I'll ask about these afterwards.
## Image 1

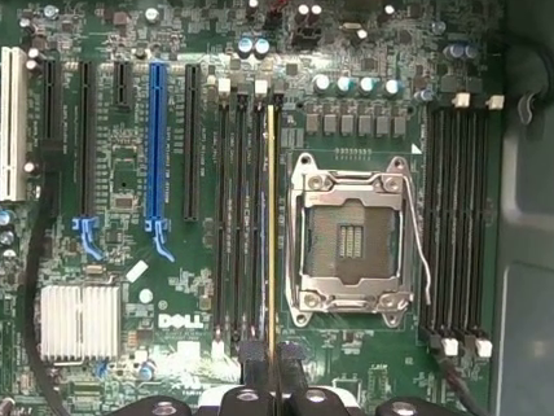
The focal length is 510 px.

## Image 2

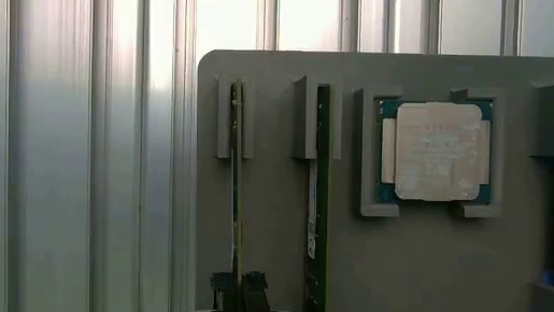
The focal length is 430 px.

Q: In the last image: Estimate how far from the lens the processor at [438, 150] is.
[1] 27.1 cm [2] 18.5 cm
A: 2
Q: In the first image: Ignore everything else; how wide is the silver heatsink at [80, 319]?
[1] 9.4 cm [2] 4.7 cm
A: 2
